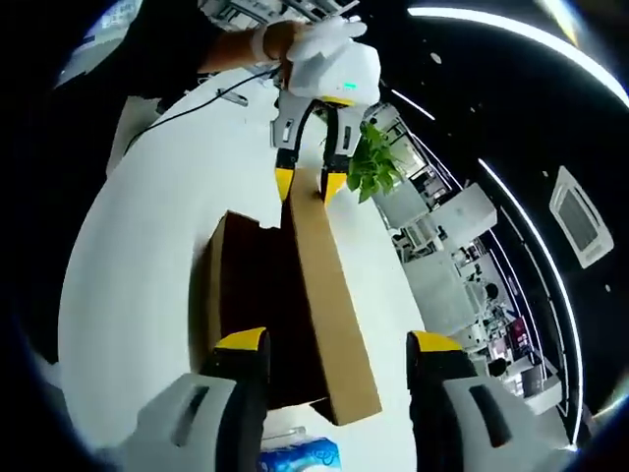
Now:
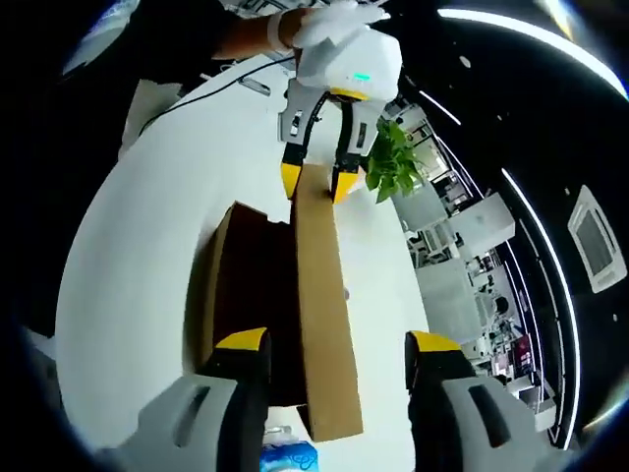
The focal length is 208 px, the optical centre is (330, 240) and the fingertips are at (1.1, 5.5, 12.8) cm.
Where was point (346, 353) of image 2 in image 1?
[358, 347]
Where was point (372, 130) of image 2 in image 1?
[356, 132]
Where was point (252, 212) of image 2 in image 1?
[244, 220]
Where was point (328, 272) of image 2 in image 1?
[331, 269]
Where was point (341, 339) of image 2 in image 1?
[352, 333]
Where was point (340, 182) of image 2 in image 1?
[330, 182]
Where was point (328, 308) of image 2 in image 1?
[336, 303]
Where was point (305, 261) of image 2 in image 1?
[307, 259]
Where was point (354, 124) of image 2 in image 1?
[339, 128]
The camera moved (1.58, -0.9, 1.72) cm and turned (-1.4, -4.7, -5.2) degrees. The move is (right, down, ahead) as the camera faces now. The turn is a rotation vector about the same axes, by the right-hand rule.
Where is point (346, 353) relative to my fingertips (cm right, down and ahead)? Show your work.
Match in image 1: (358, 347)
Lens distortion: too large to triangulate
Estimated depth ≈ 14.0 cm
Right of the camera ≈ 1.2 cm
Down from the camera ≈ 8.6 cm
From the fingertips = (right, down, depth) - fingertips = (1.2, 8.6, 14.0) - (1.1, 5.5, 12.8) = (0.1, 3.1, 1.2) cm
Would closing now pinch that exact spot? no
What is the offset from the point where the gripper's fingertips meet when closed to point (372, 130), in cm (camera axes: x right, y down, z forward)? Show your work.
Match in image 1: (356, 132)
Lens distortion: large, but it mostly cancels out here
Without the rotation = (356, 132) rotated by (1.4, 4.7, 5.2) degrees = (384, 127)
Disparity in x = 384 - 372 = 12 px
Pixels from centre = 384 - 330 = 54 px
Depth = (focal length * move right - pixels from centre * move ahead) / disparity = (208 * 1.58 - 54 * 1.72) / 12 = (328.64 - 92.88) / 12 = 235.76 / 12 = 19.6 cm
Right of the camera ≈ 4.6 cm
Down from the camera ≈ -11.7 cm
From the fingertips = (right, down, depth) - fingertips = (4.6, -11.7, 19.6) - (1.1, 5.5, 12.8) = (3.5, -17.2, 6.8) cm
Would closing now pinch that exact spot? no
